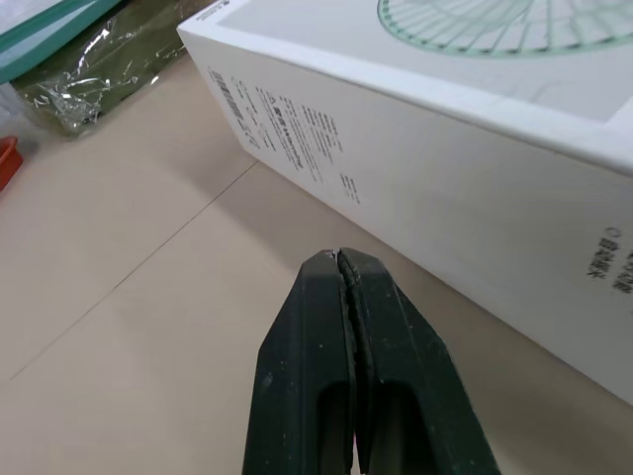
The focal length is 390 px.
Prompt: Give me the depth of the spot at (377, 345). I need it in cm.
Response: 6.1cm

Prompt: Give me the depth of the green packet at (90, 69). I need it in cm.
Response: 35.1cm

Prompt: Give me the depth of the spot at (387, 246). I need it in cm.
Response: 17.1cm

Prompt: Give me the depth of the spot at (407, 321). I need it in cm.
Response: 6.6cm

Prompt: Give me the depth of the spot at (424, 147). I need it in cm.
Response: 10.5cm

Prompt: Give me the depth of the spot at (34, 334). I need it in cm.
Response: 23.0cm

